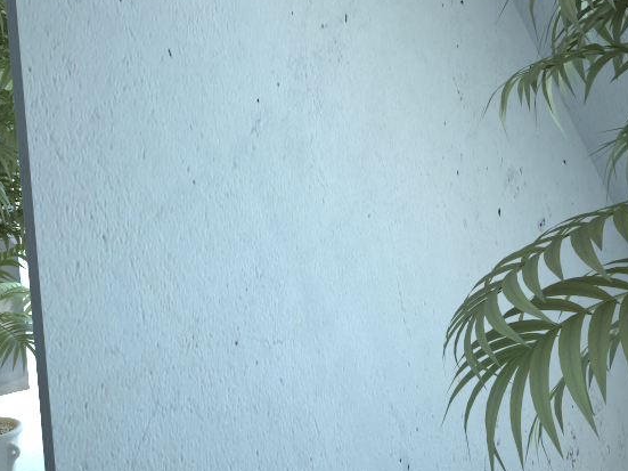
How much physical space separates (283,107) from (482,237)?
67 centimetres

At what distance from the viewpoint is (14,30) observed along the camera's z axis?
149cm

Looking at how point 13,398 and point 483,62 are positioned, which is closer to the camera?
point 13,398

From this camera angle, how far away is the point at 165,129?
1683 mm

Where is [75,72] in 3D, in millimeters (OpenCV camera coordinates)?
(-375, -256, 1555)

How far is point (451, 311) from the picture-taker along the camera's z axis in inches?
88.1

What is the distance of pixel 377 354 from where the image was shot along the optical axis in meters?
2.06

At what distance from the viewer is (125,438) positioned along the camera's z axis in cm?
162

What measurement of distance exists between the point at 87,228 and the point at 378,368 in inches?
29.4

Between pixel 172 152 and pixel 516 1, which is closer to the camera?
pixel 172 152

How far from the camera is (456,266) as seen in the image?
88.7 inches

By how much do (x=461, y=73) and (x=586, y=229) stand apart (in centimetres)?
141

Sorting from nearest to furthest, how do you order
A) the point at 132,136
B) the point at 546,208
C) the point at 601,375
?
the point at 601,375, the point at 132,136, the point at 546,208

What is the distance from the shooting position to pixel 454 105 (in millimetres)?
2258

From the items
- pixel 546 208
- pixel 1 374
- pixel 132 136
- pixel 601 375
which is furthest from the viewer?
pixel 546 208

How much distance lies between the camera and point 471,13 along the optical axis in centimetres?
231

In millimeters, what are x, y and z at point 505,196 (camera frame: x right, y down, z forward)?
(440, -92, 2392)

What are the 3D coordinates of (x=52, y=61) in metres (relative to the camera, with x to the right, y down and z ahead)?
(-0.40, -0.27, 1.53)

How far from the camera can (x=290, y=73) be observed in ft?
6.22

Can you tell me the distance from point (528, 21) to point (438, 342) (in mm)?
816

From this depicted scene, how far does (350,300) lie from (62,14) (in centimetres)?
81

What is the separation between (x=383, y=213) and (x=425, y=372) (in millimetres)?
353

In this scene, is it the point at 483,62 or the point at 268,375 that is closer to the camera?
the point at 268,375
